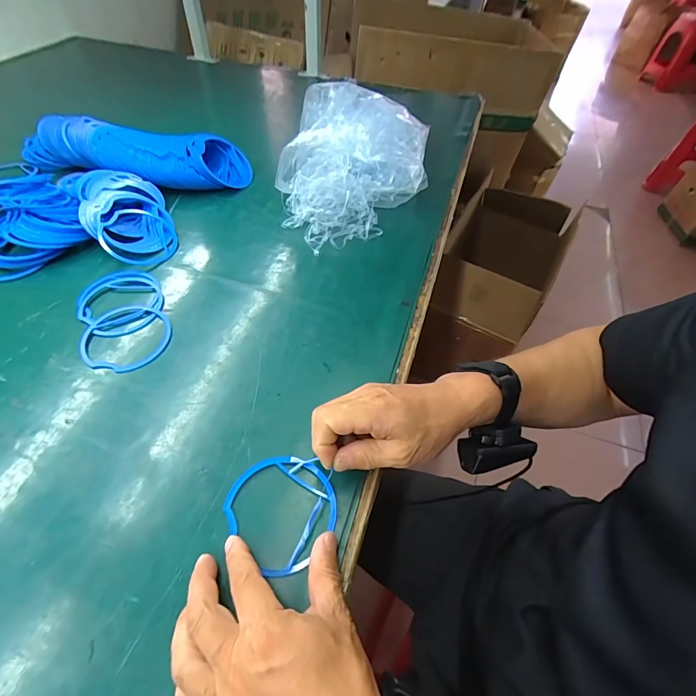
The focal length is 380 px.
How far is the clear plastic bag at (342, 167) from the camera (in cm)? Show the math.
Edge pixels: (340, 81), (340, 248)
Physical size ≈ 27.5 cm
Size in pixels = 248 - 81 = 167 px
Depth = focal length · physical size / size in pixels = 380 · 27.5 / 167 = 62.6 cm
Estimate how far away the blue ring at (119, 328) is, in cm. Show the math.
Edge pixels: (80, 339), (171, 339)
Physical size ≈ 10.4 cm
Size in pixels = 171 - 80 = 91 px
Depth = focal length · physical size / size in pixels = 380 · 10.4 / 91 = 43.4 cm
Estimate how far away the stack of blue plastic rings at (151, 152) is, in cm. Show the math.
Edge pixels: (24, 141), (252, 173)
Physical size ≈ 38.3 cm
Size in pixels = √((252 - 24)² + (173 - 141)²) = 230 px
Depth = focal length · physical size / size in pixels = 380 · 38.3 / 230 = 63.3 cm
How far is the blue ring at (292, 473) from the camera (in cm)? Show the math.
Edge pixels: (278, 456), (278, 578)
Physical size ≈ 10.3 cm
Size in pixels = 578 - 456 = 122 px
Depth = focal length · physical size / size in pixels = 380 · 10.3 / 122 = 32.1 cm
